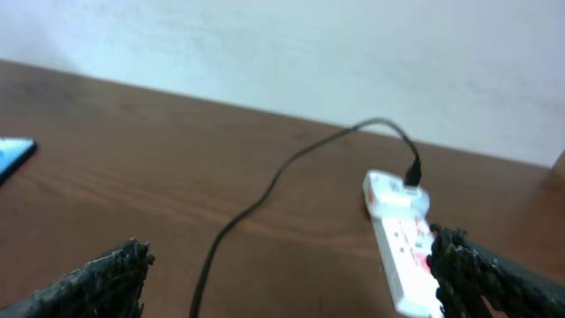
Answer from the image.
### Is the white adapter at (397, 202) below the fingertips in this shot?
No.

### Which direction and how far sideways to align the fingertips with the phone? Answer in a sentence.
To be in line with the phone, the fingertips should slide 33.6 centimetres left.

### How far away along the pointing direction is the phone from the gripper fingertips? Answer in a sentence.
Ignoring sideways offset, the phone is ahead of the fingertips along the gripper's pointing direction by 26.1 centimetres.

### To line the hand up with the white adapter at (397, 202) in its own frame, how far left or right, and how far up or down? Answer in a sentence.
It's 13.2 centimetres right and 11.0 centimetres down in the gripper's frame.

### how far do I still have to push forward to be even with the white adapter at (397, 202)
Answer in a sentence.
The approach-axis offset between the TCP and the white adapter at (397, 202) is 20.3 centimetres.

